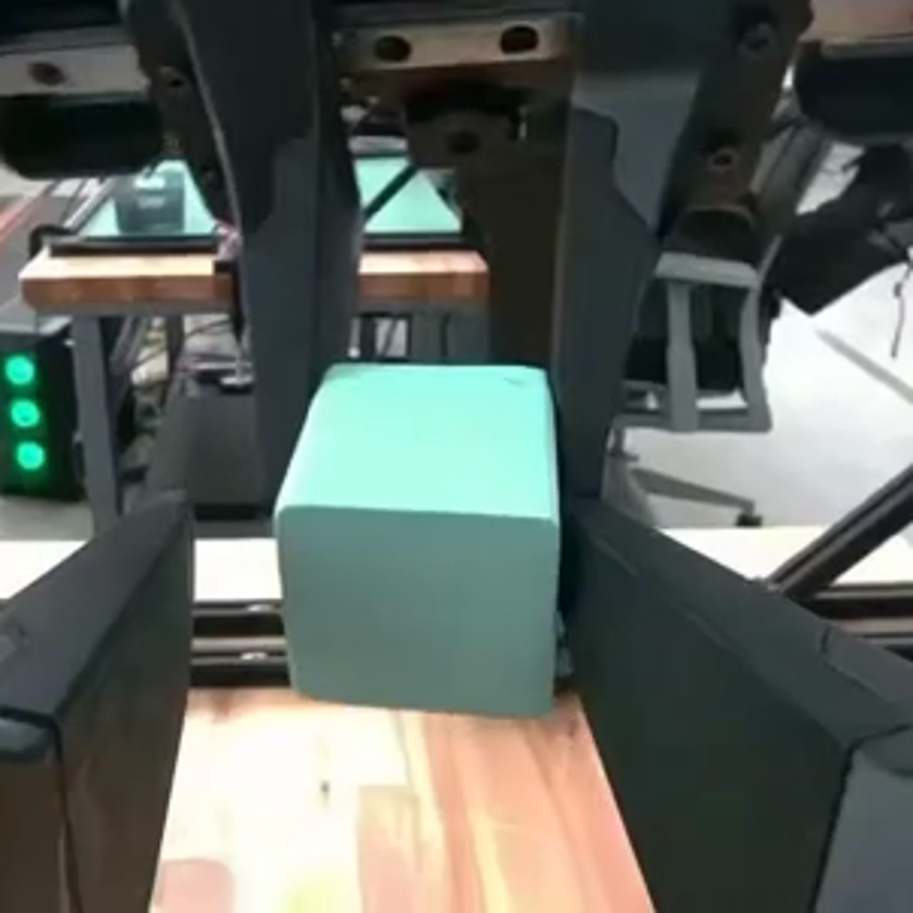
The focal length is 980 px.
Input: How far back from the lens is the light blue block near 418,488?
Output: 108 millimetres
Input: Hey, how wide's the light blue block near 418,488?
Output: 30 millimetres
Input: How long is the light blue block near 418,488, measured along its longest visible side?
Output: 44 millimetres
